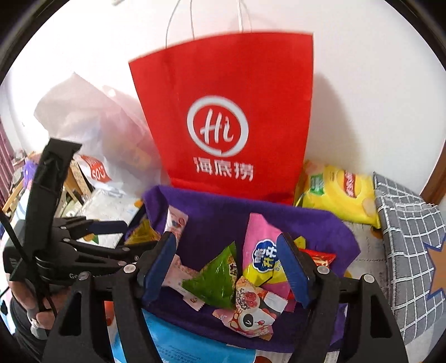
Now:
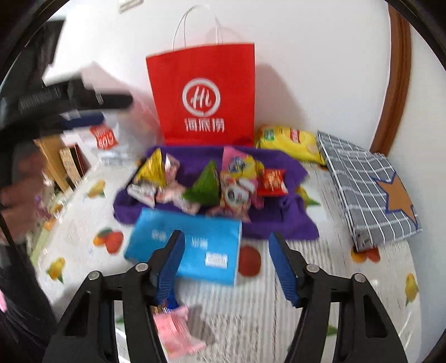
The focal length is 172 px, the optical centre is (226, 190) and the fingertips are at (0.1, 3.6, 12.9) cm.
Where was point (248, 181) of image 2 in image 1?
[278, 296]
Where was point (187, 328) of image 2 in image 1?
out of view
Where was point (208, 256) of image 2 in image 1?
out of view
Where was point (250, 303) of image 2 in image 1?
out of view
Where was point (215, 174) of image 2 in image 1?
[232, 268]
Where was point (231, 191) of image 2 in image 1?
[249, 314]
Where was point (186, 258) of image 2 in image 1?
out of view
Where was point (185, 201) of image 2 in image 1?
[187, 292]
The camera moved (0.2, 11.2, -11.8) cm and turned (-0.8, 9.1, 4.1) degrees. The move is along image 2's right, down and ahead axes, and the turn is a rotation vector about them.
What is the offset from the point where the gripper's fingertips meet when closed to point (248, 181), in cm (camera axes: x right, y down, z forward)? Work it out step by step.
In image 1: (278, 296)
Lens distortion: too large to triangulate
Depth by eye ≈ 26.5 cm
Right of the camera = (x − centre x) × depth ÷ focal length = (248 − 226) × 26.5 ÷ 172 = 3.4 cm
Down from the camera = (y − centre y) × depth ÷ focal length = (181 − 190) × 26.5 ÷ 172 = -1.4 cm
Offset = (right, down, depth) − fingertips = (3.4, -1.4, 26.5) − (0.1, 3.6, 12.9) = (3.3, -5.0, 13.6) cm
If I closed now, would that point be between the fingertips? no
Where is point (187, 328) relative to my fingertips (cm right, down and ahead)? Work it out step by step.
In image 1: out of view, so can't triangulate
Depth by eye ≈ 15.2 cm
Right of the camera ≈ -4.7 cm
Down from the camera ≈ 16.6 cm
Offset = (right, down, depth) − fingertips = (-4.7, 16.6, 15.2) − (0.1, 3.6, 12.9) = (-4.8, 13.0, 2.3) cm
If I closed now, would that point be between the fingertips? no
